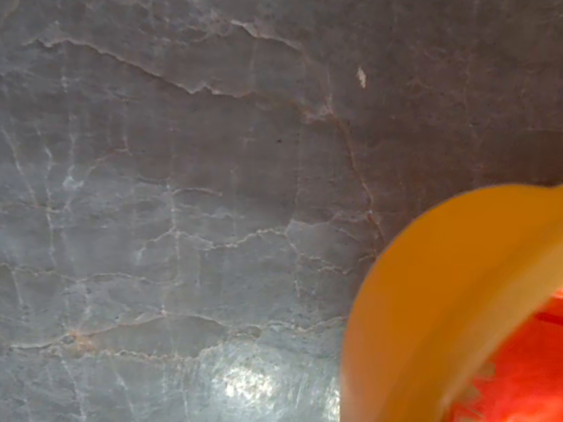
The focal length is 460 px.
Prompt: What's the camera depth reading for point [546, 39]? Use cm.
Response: about 14.8 cm

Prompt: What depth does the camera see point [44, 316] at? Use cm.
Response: about 18.7 cm

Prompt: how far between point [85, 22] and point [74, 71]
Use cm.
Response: about 1.5 cm

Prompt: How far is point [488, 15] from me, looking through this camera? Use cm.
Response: about 15.0 cm

